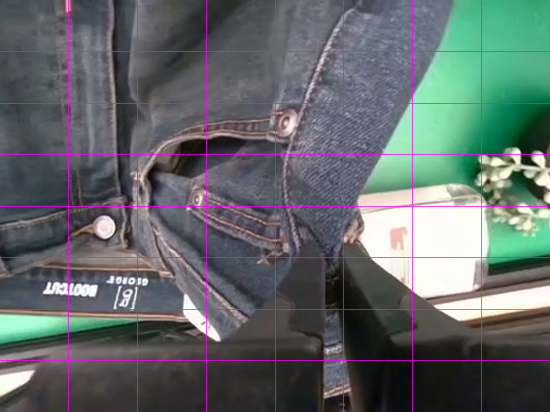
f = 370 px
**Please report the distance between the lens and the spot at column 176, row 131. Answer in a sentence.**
From where the picture was taken, the spot at column 176, row 131 is about 0.208 m away.

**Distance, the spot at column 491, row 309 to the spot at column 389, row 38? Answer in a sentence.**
distance from the spot at column 491, row 309 to the spot at column 389, row 38 is roughly 0.348 m

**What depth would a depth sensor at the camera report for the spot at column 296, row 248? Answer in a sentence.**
The camera is separated from the spot at column 296, row 248 by 0.109 m.

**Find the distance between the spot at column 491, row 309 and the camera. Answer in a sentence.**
The z-distance from the camera to the spot at column 491, row 309 is 0.355 m.

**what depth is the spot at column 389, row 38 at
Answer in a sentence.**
From the look of it, the spot at column 389, row 38 is 0.097 m from the camera.

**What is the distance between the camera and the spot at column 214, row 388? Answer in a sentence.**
The distance from the camera to the spot at column 214, row 388 is 0.036 m.

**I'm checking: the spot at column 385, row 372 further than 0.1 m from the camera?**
No

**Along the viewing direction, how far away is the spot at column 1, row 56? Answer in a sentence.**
The range from the camera to the spot at column 1, row 56 is 0.216 m.

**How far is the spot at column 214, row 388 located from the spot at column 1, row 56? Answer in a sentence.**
The real-world distance between the spot at column 214, row 388 and the spot at column 1, row 56 is approximately 0.257 m.

